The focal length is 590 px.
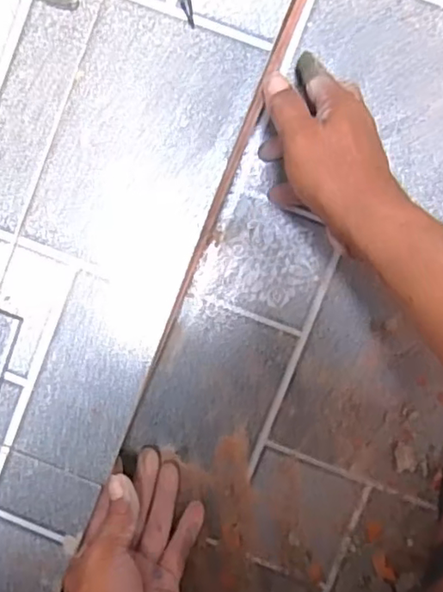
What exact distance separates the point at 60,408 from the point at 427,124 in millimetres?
377

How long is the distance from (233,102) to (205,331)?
197 mm

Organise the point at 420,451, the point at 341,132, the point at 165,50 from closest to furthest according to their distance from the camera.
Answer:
1. the point at 341,132
2. the point at 165,50
3. the point at 420,451

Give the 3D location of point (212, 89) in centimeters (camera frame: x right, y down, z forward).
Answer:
(-0.7, -15.4, 43.0)

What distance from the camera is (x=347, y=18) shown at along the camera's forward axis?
0.485m

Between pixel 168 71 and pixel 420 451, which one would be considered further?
pixel 420 451

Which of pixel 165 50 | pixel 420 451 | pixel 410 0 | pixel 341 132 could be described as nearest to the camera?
pixel 341 132

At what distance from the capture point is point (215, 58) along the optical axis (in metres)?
0.428

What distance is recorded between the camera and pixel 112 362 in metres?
0.453

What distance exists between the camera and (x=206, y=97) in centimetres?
43.1

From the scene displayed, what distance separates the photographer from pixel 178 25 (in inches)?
16.75

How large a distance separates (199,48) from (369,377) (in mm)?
308

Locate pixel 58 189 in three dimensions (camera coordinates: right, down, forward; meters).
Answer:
(-0.124, -0.081, 0.440)

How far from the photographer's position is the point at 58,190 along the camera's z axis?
0.439 m

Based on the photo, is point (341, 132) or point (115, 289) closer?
point (341, 132)

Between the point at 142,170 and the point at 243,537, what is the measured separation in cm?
33.7

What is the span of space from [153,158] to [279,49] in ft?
0.411

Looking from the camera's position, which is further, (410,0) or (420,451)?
(420,451)

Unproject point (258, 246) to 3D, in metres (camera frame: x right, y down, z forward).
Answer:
(0.032, -0.043, 0.513)

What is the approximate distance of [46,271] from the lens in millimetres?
445

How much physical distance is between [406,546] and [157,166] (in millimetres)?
393

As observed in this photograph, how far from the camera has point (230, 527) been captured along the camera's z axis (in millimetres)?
546

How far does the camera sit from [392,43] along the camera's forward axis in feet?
1.601
